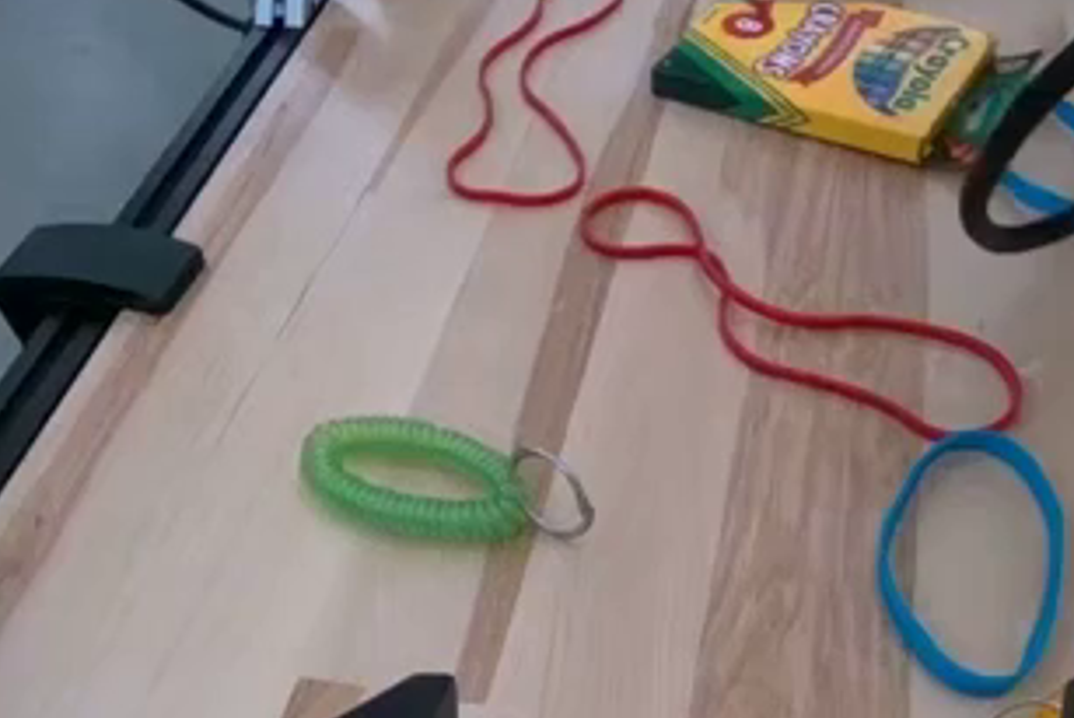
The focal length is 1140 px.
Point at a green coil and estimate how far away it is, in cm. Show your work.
Location: (484, 520)
Edge pixels: (304, 456), (527, 501)
Span in the image = sqrt((527 - 304)^2 + (501 - 456)^2) = 227 px
Real span: about 5.8 cm
Depth = focal length * real span / span in the image = 1140 * 5.8 / 227 = 29.1 cm
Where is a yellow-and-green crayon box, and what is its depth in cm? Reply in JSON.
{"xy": [816, 64], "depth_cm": 37.1}
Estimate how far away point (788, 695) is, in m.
0.246
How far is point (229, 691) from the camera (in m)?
0.253
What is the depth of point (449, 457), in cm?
28.4
